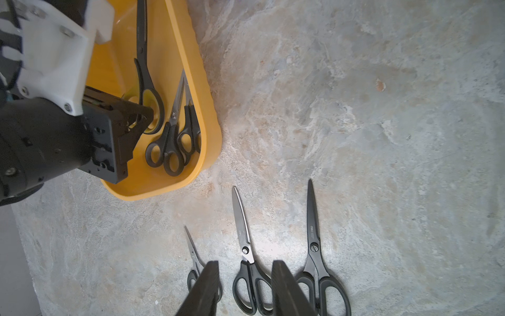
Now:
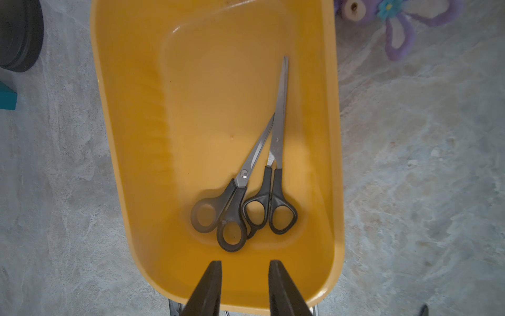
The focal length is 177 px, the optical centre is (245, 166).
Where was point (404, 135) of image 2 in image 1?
[267, 54]
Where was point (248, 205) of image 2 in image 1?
[181, 138]
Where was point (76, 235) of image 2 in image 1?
[80, 198]
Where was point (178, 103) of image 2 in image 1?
[126, 74]
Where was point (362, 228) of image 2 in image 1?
[257, 133]
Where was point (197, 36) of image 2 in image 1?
[128, 22]
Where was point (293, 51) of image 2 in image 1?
[187, 15]
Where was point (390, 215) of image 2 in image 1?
[272, 117]
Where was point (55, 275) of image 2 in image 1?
[71, 235]
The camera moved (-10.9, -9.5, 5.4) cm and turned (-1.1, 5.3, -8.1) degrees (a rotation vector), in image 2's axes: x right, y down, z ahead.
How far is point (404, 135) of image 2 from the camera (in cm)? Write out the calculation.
Same point in image 1: (267, 54)
Lens distortion: small, but non-square pixels can throw off triangulation
Estimated depth ≈ 14.8 cm
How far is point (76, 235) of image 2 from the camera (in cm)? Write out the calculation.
Same point in image 1: (80, 198)
Lens distortion: small, but non-square pixels can throw off triangulation
Estimated depth ≈ 27.3 cm
